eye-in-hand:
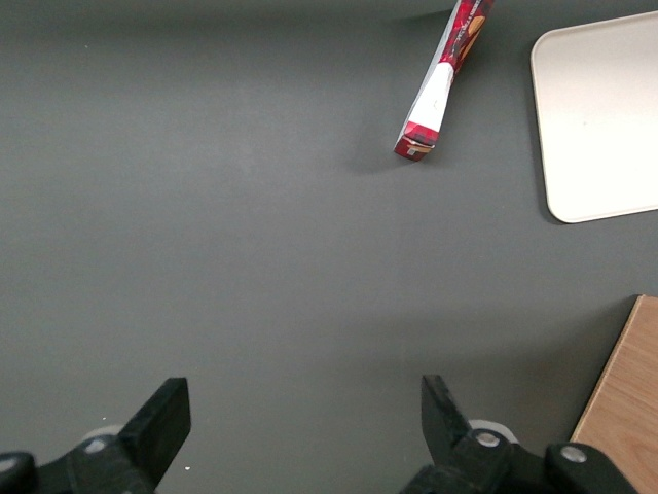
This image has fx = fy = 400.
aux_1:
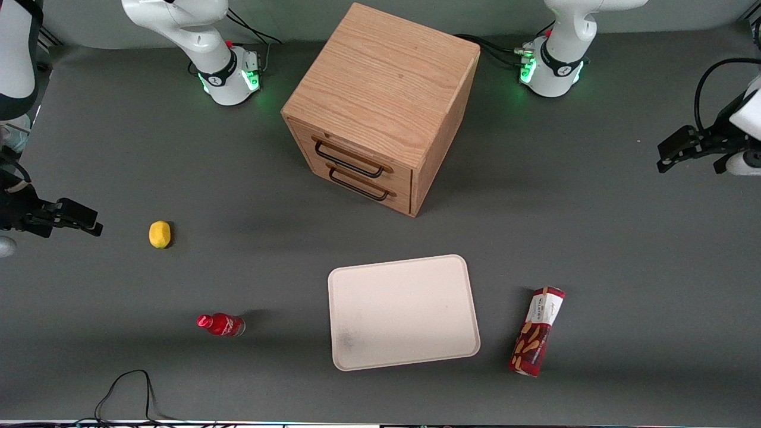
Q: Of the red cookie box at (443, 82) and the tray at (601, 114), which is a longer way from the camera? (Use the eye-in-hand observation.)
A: the tray
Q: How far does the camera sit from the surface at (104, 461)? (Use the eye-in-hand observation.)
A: 9.7 centimetres
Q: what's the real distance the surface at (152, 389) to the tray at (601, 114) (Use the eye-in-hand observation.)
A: 76.1 centimetres
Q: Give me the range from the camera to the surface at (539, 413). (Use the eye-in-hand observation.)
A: 58.9 centimetres
